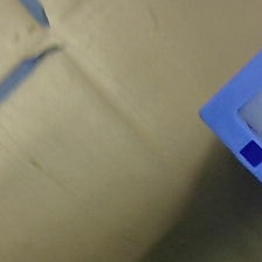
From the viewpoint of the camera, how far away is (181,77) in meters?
0.398

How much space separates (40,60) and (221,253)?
0.644ft

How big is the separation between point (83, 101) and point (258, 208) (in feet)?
0.501

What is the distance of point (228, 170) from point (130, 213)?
81mm

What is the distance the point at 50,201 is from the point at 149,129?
9.4 cm

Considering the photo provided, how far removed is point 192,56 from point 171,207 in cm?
11.3

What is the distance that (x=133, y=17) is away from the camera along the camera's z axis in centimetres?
40.1

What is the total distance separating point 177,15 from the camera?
0.395m

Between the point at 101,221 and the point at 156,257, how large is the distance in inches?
1.98

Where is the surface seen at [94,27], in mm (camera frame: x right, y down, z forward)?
(-26, -74, 406)

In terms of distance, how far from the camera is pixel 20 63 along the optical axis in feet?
1.365

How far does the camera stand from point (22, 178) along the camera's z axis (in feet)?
1.383

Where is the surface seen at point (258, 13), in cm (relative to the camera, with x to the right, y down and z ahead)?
(9.1, -8.4, 38.6)

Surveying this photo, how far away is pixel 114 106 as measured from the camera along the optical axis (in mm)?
407

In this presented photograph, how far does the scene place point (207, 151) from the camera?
398 millimetres

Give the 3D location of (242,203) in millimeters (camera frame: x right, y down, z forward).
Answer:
(83, 54, 396)

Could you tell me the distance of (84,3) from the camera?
1.331ft

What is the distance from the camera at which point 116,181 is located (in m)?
0.410
